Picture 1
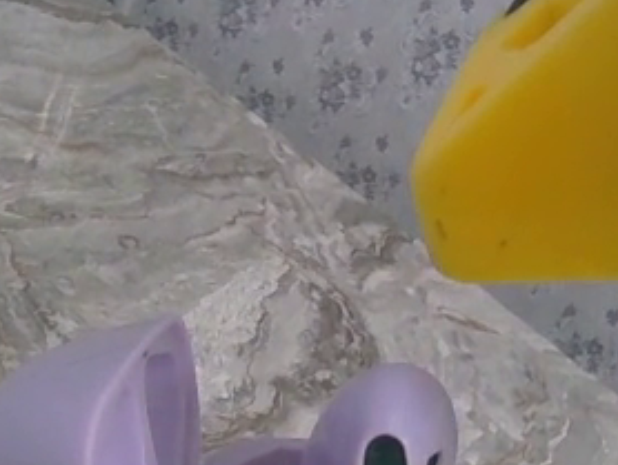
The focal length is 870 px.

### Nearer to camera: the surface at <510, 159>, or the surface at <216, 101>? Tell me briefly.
The surface at <510, 159> is nearer the lens.

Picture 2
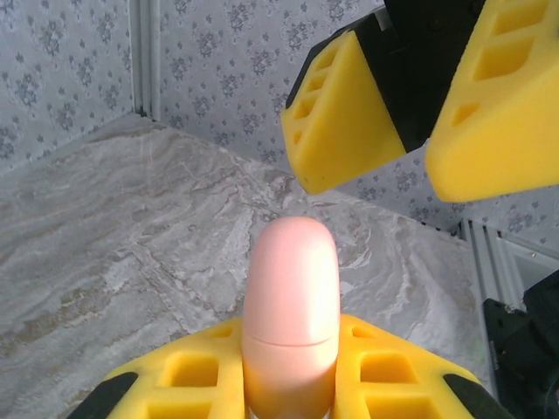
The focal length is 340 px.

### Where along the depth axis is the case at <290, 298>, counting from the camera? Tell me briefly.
Looks like 65 millimetres.

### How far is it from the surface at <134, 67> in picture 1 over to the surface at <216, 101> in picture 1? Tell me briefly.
About 68 millimetres.

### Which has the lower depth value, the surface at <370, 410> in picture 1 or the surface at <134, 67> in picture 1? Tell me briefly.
the surface at <370, 410> in picture 1

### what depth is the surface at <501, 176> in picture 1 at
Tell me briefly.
It's 97 millimetres away.

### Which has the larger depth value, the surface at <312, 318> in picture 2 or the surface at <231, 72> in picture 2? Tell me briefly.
The surface at <231, 72> in picture 2 is deeper.

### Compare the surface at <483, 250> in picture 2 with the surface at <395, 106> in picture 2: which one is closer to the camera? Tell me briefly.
Looks like the surface at <395, 106> in picture 2.

